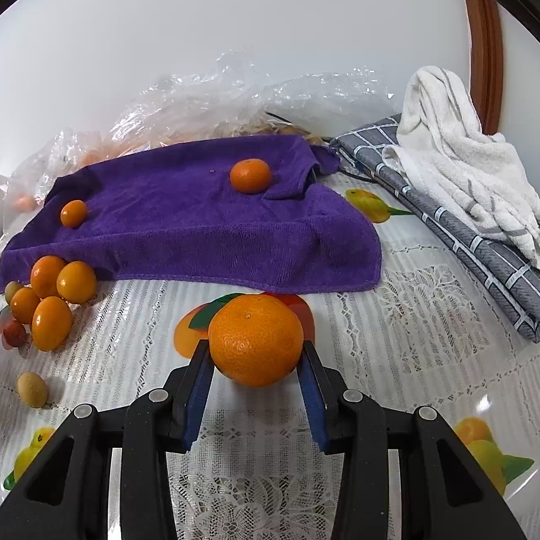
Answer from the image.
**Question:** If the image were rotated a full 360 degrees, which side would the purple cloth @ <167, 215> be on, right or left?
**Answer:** Left.

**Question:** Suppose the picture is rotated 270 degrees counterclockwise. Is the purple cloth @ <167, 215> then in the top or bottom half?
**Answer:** Top.

